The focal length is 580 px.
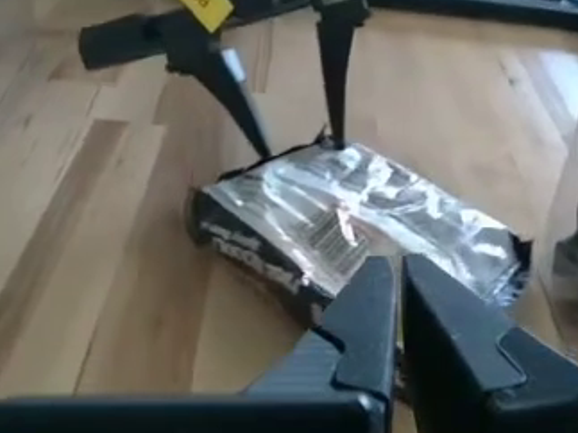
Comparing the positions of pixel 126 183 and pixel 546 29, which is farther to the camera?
pixel 546 29

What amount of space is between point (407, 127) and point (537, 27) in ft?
0.826

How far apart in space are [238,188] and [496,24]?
1.236ft

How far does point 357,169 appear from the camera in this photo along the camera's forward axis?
30.6 cm

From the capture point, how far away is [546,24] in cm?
53.1

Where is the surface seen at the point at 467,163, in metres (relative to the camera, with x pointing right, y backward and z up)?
(0.114, -0.359, 0.034)

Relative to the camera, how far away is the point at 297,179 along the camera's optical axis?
0.290 meters

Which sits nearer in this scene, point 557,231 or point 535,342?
point 535,342

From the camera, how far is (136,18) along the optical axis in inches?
11.45

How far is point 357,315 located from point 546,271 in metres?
0.249

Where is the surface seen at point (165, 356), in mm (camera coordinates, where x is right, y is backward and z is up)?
(-49, -247, -57)

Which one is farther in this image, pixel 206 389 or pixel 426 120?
pixel 426 120

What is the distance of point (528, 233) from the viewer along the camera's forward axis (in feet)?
1.034

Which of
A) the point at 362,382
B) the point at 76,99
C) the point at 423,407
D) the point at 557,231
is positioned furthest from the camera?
the point at 76,99

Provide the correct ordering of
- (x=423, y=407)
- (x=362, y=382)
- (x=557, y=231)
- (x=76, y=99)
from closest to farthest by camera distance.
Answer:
(x=362, y=382) < (x=423, y=407) < (x=557, y=231) < (x=76, y=99)

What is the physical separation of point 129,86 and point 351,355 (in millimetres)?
360

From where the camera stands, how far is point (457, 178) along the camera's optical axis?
348 mm

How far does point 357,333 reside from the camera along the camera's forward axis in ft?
0.239

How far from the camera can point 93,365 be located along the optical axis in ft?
0.793

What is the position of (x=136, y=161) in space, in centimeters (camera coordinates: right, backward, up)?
(-8.5, -33.7, 3.1)

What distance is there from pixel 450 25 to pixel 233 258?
35.6cm

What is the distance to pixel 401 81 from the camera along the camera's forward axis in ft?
1.415
